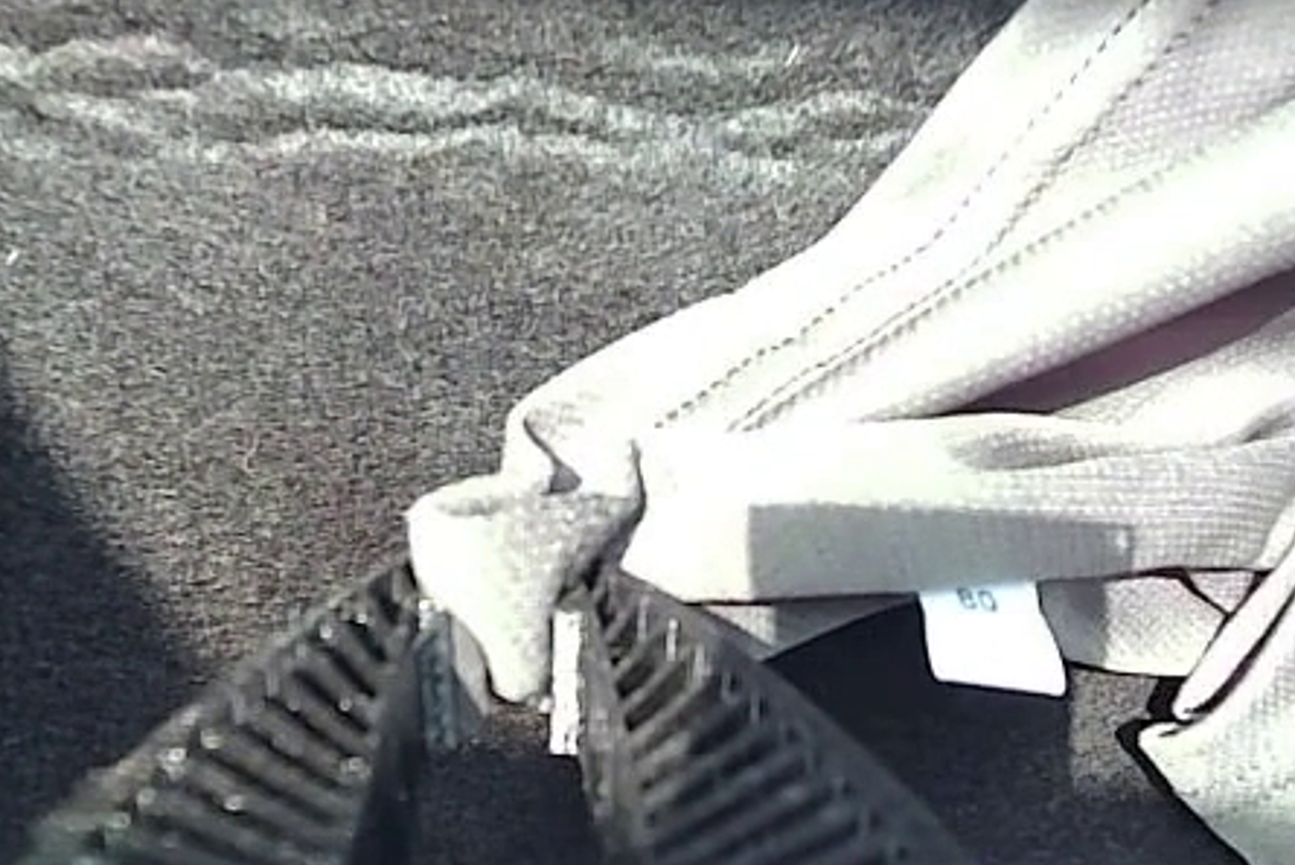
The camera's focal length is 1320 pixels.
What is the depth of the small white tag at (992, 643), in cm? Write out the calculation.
Real size ≈ 1.2 cm
Edges: (988, 585), (995, 687)
Apparent size = √((995 - 988)² + (687 - 585)²) = 102 px
Distance = focal length × real size / apparent size = 1320 × 1.2 / 102 = 15.5 cm
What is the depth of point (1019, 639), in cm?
15.4
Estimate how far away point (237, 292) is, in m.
0.165
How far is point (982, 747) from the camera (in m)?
0.183
